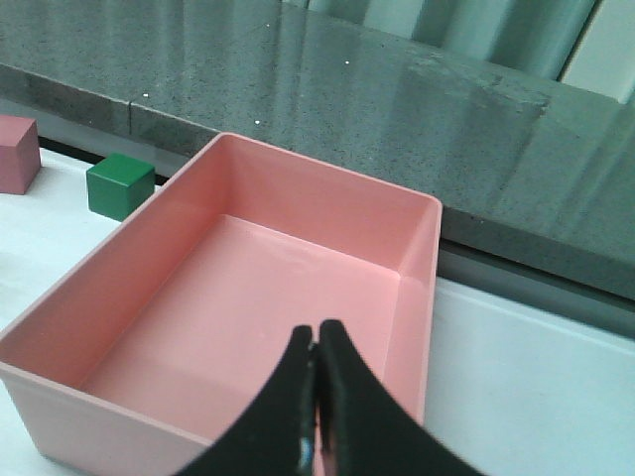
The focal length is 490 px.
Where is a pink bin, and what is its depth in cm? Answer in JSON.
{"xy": [417, 298], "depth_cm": 41.9}
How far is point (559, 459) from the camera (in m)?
0.402
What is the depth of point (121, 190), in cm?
49.5
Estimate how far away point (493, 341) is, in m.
0.495
